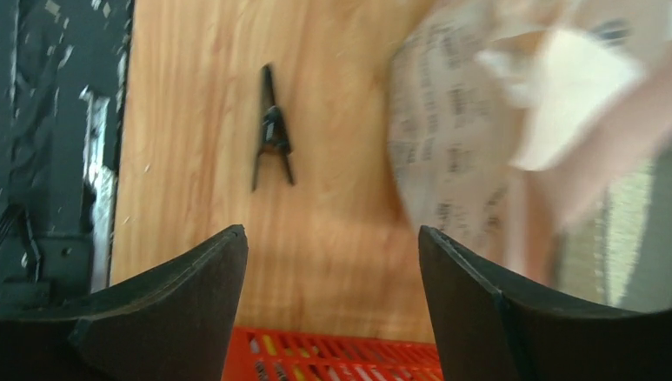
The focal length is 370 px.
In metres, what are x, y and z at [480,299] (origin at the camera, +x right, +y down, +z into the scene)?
(0.034, 0.026, 0.088)

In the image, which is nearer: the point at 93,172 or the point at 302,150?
the point at 93,172

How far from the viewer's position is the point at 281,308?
1.166 feet

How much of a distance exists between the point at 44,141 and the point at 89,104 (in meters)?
0.04

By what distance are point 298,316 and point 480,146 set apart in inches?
9.43

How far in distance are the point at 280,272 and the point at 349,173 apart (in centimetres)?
11.4

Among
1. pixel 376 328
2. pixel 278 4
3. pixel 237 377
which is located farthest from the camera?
pixel 376 328

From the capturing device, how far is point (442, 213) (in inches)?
10.39

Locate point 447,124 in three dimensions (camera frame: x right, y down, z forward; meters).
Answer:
(0.077, -0.045, 0.257)

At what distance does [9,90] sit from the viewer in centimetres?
24.2

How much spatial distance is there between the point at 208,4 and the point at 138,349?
0.28 m

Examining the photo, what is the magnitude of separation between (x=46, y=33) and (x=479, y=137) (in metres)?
0.29

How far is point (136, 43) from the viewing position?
26.9cm

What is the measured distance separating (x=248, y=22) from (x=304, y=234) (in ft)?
0.62

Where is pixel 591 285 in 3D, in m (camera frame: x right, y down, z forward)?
(0.264, 0.098, 0.383)

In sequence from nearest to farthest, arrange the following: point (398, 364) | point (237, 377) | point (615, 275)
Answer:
point (237, 377) < point (398, 364) < point (615, 275)

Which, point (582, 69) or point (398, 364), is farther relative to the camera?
point (398, 364)

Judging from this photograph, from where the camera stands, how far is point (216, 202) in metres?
0.31

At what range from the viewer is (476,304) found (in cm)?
9.0

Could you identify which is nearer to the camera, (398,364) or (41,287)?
(41,287)

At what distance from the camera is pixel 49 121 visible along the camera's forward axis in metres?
0.26

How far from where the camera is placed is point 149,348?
2.89 inches

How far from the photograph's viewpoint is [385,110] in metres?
0.36
